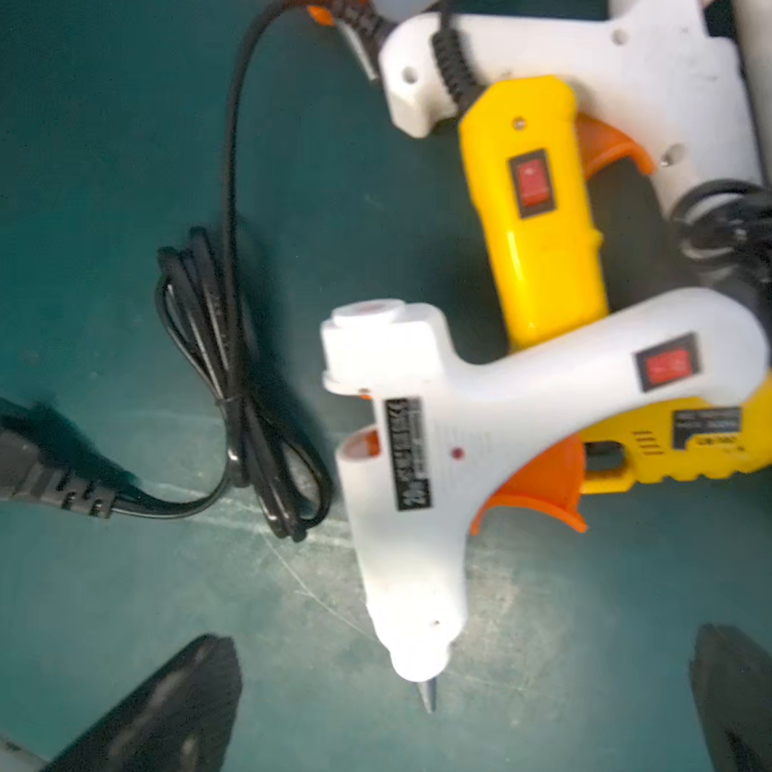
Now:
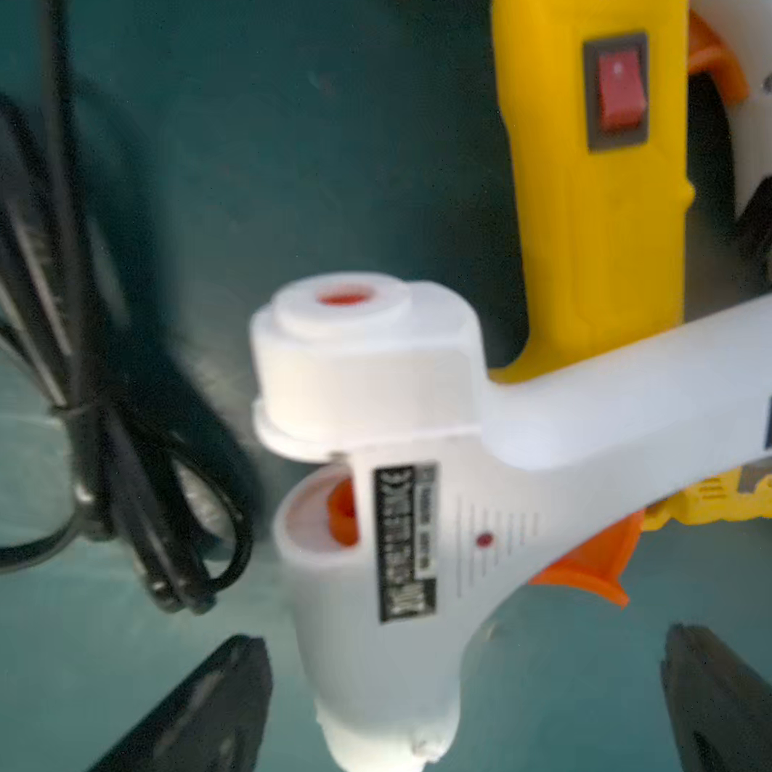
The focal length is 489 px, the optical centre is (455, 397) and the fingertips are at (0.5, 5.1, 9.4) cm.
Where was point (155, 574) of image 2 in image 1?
[272, 511]
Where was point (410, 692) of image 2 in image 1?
[424, 573]
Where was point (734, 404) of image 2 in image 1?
[608, 360]
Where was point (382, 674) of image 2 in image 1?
[403, 553]
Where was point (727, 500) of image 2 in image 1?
[665, 455]
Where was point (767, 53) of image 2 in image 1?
[660, 141]
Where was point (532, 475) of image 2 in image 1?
[480, 406]
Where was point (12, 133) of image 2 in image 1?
[206, 246]
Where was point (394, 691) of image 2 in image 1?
[413, 570]
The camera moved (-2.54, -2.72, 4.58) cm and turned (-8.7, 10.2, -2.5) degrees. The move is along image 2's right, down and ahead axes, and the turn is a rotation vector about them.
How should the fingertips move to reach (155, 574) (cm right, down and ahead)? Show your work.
Match in image 1: (272, 511)
Lens distortion: small
Corrected for the turn = (272, 511) rotated by (8.7, -10.2, 2.5) degrees = (167, 431)
Shift in y = 431 - 574 = -143 px
Pixels from centre = 431 - 397 = 34 px
Depth = (focal length * move down - pixels from centre * move ahead) / shift = (489 * (-2.72) - 34 * 4.58) / (-143) = (-1330.08 - 155.72) / (-143) = -1485.8 / (-143) = 10.4 cm
Right of the camera: about -6.4 cm
Down from the camera: about 3.5 cm
Offset = (right, down, depth) - fingertips = (-6.4, 3.5, 10.4) - (0.5, 5.1, 9.4) = (-6.9, -1.6, 1.0) cm
Is that point where the fingertips would close? no
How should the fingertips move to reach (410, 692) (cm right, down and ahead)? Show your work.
Match in image 1: (424, 573)
Lens distortion: small
Corrected for the turn = (424, 573) rotated by (8.7, -10.2, 2.5) degrees = (332, 493)
Shift in y = 493 - 692 = -199 px
Pixels from centre = 493 - 397 = 96 px
Depth = (focal length * move down - pixels from centre * move ahead) / shift = (489 * (-2.72) - 96 * 4.58) / (-199) = (-1330.08 - 439.68) / (-199) = -1769.76 / (-199) = 8.9 cm
Right of the camera: about -0.8 cm
Down from the camera: about 5.0 cm
Offset = (right, down, depth) - fingertips = (-0.8, 5.0, 8.9) - (0.5, 5.1, 9.4) = (-1.3, -0.1, -0.5) cm
Is that point where the fingertips would close? yes
